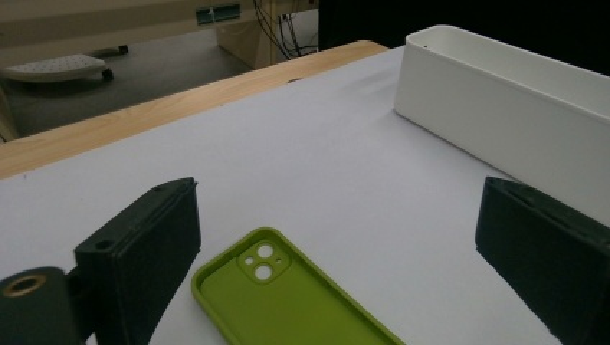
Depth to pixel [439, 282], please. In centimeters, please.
around 23.6 centimeters
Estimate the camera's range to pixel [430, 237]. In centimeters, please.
around 26.6 centimeters
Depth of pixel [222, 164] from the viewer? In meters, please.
around 0.319 meters
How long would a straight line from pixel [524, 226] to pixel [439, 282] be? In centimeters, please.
around 18.1 centimeters
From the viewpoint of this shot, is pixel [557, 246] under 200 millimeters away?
yes
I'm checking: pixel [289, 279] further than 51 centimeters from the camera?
no
